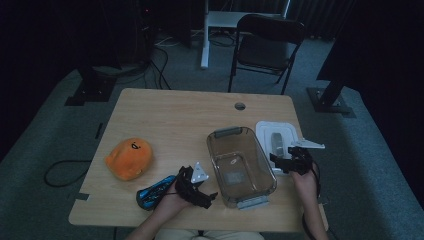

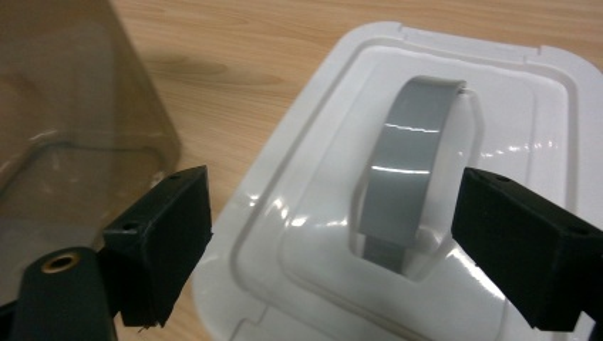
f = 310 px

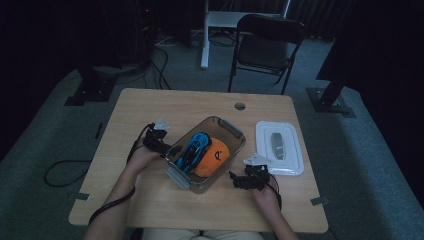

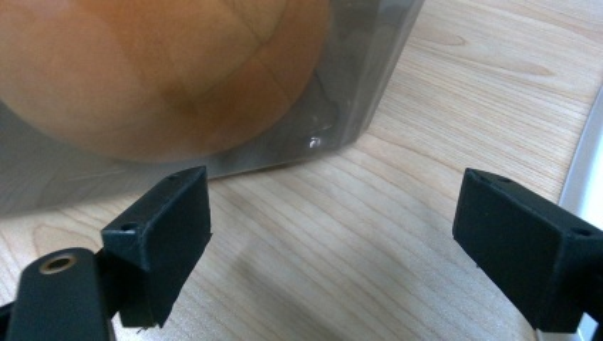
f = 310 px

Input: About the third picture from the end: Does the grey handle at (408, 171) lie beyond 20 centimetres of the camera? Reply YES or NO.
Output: NO
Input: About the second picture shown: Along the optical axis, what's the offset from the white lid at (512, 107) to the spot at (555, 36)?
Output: It's 3.2 centimetres deeper.
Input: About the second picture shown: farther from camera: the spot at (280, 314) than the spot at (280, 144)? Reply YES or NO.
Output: NO
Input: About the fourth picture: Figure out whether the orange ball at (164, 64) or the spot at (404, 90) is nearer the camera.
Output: Pretty sure it's the orange ball at (164, 64).
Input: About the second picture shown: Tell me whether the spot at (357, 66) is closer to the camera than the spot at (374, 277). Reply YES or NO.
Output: NO
